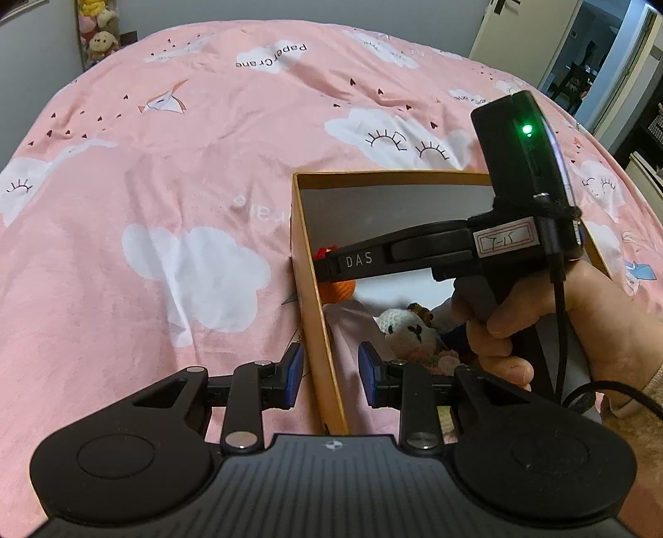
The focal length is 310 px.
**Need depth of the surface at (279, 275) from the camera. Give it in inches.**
About 11.0 in from the camera.

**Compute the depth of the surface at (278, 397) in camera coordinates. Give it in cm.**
It's 10.0 cm away.

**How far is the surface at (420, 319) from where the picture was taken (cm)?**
Estimated at 25.3 cm.

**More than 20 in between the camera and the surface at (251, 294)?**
No

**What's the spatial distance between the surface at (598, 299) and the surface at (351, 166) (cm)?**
Around 31.0 cm.

